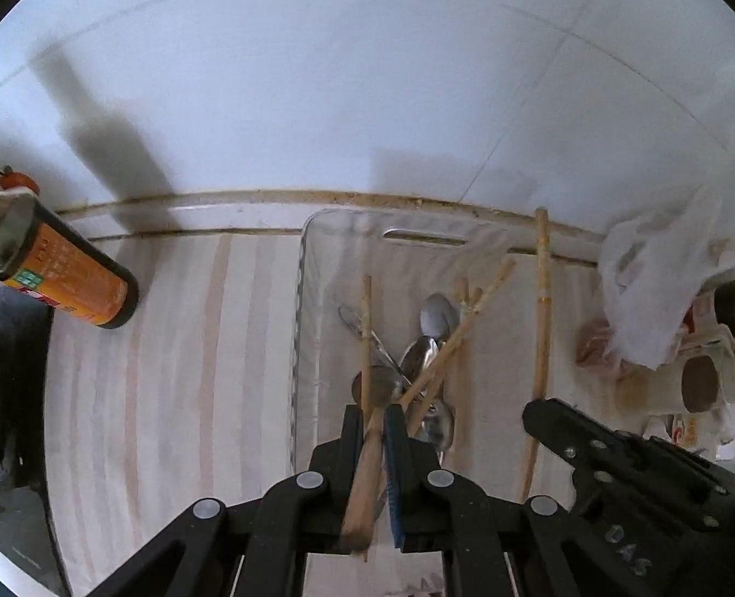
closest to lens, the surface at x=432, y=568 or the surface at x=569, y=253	The surface at x=432, y=568
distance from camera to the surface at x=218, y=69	14.4 centimetres
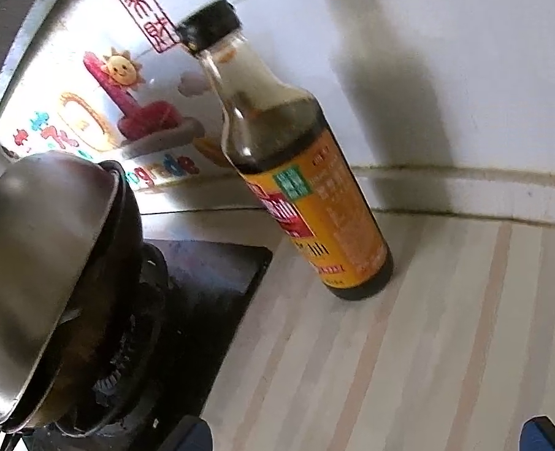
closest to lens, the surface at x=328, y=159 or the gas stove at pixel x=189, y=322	The surface at x=328, y=159
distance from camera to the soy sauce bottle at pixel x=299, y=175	21.9 centimetres
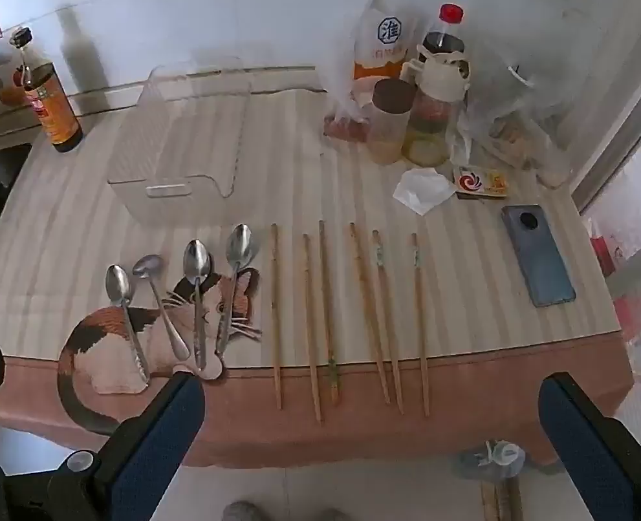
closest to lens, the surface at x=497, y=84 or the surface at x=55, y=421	The surface at x=55, y=421
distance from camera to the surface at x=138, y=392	41.4 centimetres
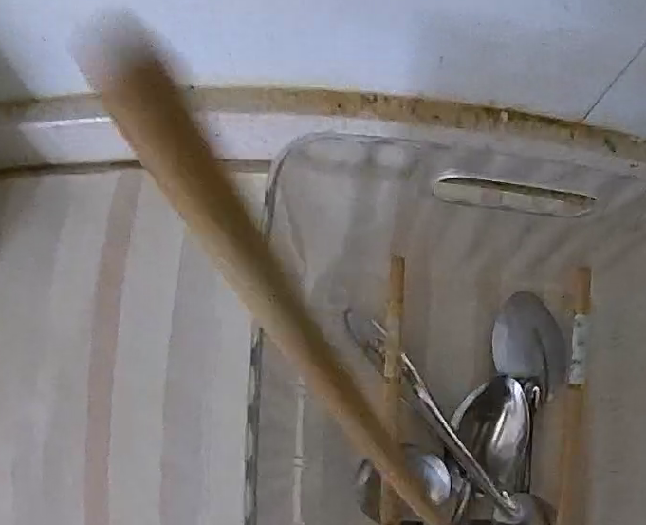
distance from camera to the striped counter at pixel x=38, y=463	24.7 centimetres
